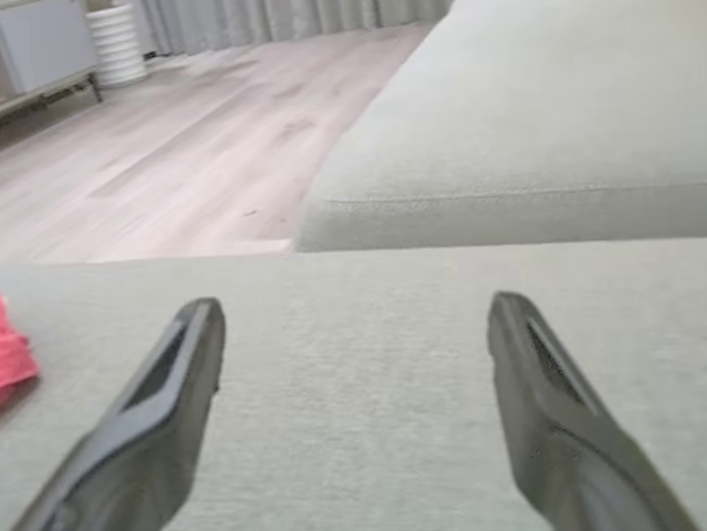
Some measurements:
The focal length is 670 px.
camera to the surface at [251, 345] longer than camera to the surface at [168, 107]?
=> no
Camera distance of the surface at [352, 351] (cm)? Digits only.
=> 30.9
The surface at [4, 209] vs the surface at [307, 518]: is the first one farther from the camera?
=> yes
